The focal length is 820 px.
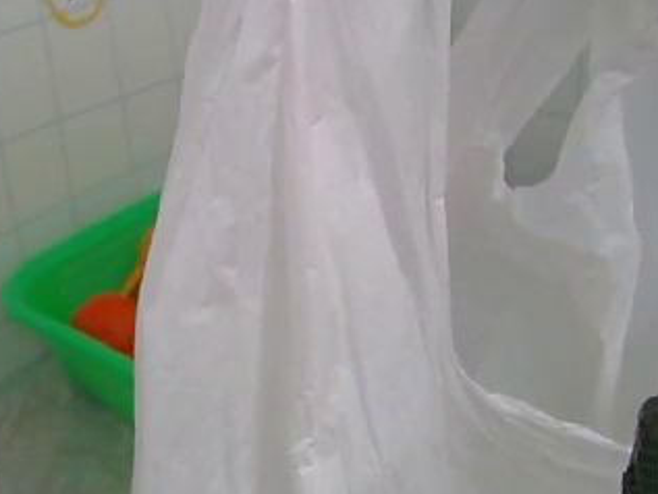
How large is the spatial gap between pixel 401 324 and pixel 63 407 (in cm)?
57.4

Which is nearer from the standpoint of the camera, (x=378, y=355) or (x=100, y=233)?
(x=378, y=355)

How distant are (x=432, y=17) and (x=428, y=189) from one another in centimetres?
3.2

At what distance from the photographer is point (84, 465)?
61.1 cm

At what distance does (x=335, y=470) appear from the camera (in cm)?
14.8

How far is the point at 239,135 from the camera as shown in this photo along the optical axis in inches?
4.82

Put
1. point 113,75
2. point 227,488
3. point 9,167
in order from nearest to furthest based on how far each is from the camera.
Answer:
point 227,488 < point 9,167 < point 113,75

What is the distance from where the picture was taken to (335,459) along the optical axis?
5.80 inches

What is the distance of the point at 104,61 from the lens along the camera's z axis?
725 mm

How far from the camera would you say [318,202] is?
0.14 meters

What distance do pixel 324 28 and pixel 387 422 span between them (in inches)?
2.92

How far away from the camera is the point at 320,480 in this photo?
0.14 m

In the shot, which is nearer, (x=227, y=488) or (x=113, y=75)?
(x=227, y=488)

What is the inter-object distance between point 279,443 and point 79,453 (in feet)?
1.74

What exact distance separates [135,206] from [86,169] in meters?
0.06

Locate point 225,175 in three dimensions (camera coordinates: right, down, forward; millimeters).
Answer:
(-16, -11, 123)

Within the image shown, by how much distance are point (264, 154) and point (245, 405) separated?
0.137 feet

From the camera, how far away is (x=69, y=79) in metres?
0.70

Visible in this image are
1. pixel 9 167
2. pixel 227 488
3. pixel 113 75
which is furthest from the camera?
pixel 113 75

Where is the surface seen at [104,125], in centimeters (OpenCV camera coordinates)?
(-20.9, -11.3, 74.6)

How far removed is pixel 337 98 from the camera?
0.443 feet

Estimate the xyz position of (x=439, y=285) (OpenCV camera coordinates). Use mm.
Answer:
(21, 7, 162)
